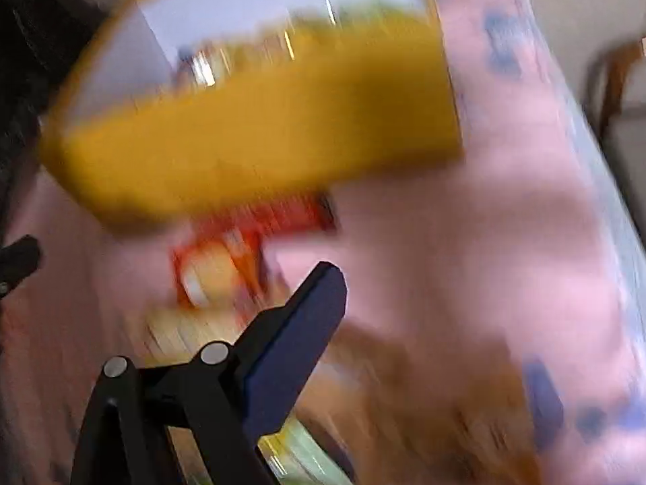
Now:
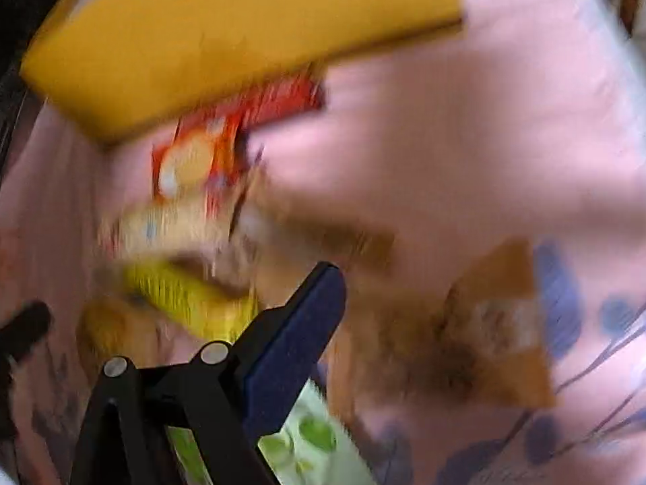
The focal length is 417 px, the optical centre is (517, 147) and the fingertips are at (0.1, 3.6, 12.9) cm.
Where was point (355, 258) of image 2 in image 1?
[373, 371]
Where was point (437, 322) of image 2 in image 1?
[445, 428]
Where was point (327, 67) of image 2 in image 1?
[335, 188]
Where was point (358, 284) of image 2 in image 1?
[378, 393]
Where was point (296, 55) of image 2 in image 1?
[306, 178]
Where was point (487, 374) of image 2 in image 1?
[486, 467]
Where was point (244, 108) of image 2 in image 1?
[260, 224]
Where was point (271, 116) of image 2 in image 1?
[286, 232]
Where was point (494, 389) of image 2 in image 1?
[492, 478]
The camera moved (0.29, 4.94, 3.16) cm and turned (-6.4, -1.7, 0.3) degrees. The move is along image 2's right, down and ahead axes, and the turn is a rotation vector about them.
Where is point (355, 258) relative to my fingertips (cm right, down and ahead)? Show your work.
In image 1: (373, 371)
Lens distortion: too large to triangulate
Depth ≈ 16.9 cm
Right of the camera ≈ -7.1 cm
Down from the camera ≈ 4.9 cm
From the fingertips = (right, down, depth) - fingertips = (-7.1, 4.9, 16.9) - (0.1, 3.6, 12.9) = (-7.2, 1.3, 4.0) cm
Between the fingers? no
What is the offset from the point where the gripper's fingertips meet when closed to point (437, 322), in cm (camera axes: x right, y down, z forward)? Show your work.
In image 1: (445, 428)
Lens distortion: too large to triangulate
Depth ≈ 15.7 cm
Right of the camera ≈ -3.3 cm
Down from the camera ≈ 7.2 cm
From the fingertips = (right, down, depth) - fingertips = (-3.3, 7.2, 15.7) - (0.1, 3.6, 12.9) = (-3.4, 3.6, 2.8) cm
Between the fingers? no
